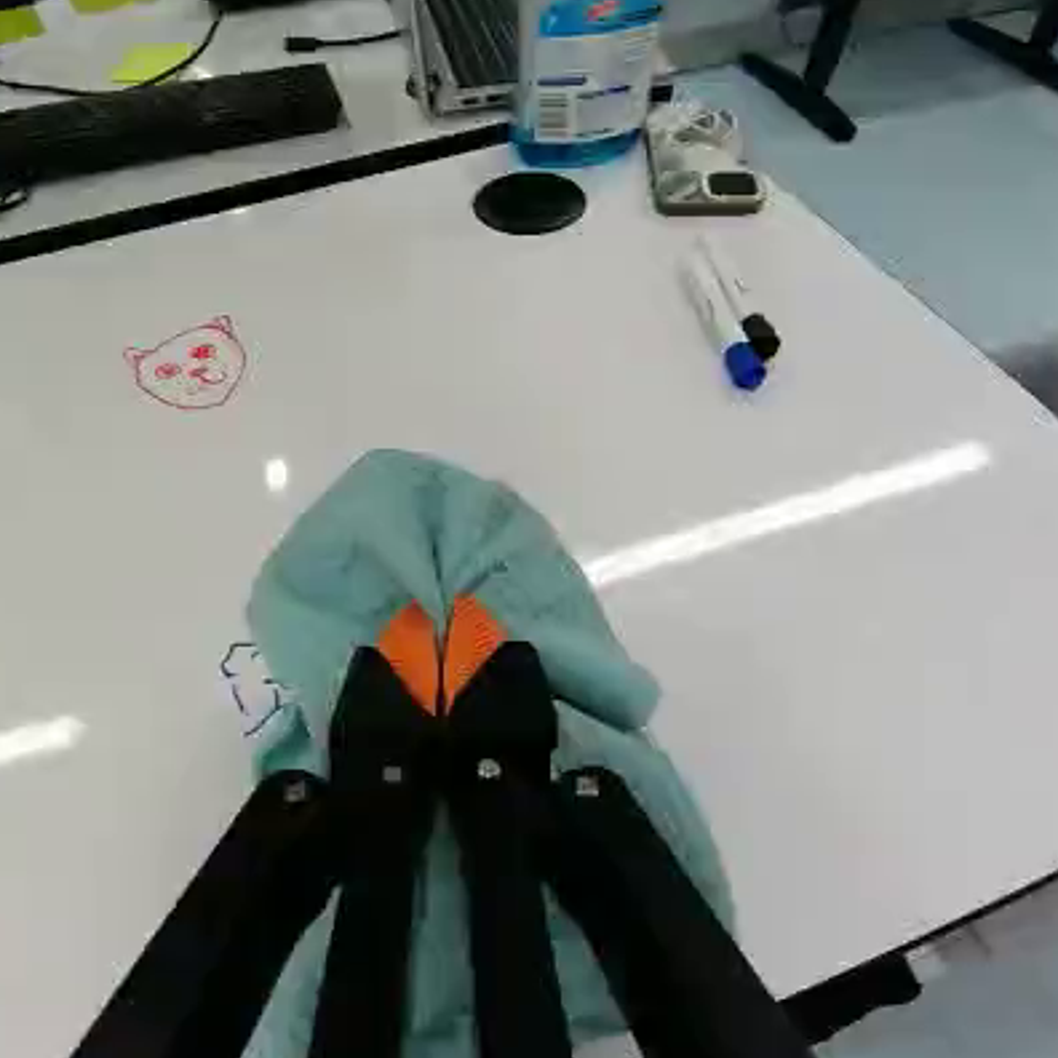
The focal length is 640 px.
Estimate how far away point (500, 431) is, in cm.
38.2
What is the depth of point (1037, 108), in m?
2.101
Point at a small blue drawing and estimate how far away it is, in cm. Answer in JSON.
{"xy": [249, 685], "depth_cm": 30.3}
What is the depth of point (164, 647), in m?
0.316
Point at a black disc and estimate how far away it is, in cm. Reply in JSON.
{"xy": [530, 204], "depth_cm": 50.9}
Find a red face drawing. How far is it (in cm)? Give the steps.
Pixel: (188, 362)
Edge pixels: (140, 389), (243, 352)
Size in the image = sqrt((243 - 140)**2 + (389 - 352)**2) = 109 px
Real size ~ 7.2 cm
Distance = focal length * real size / size in the image = 640 * 7.2 / 109 = 42.3 cm
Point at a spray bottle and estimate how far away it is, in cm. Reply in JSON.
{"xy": [589, 12], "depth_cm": 44.8}
